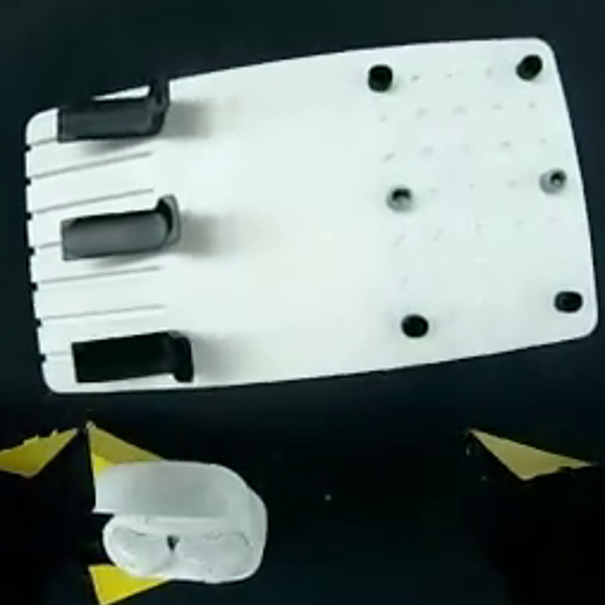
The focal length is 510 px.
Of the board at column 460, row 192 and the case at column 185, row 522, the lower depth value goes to the case.
